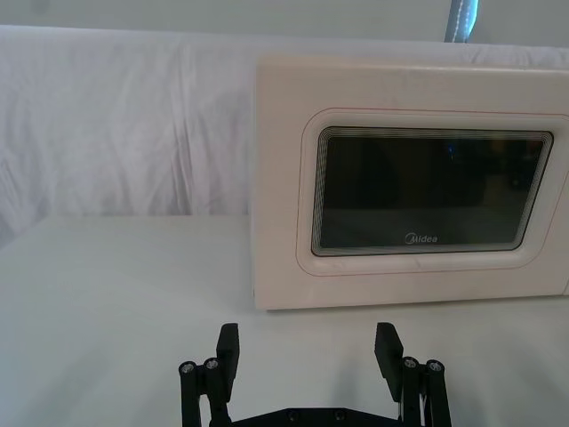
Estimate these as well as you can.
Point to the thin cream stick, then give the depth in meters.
Not in this picture
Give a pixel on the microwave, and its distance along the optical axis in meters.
(408, 181), 0.325 m
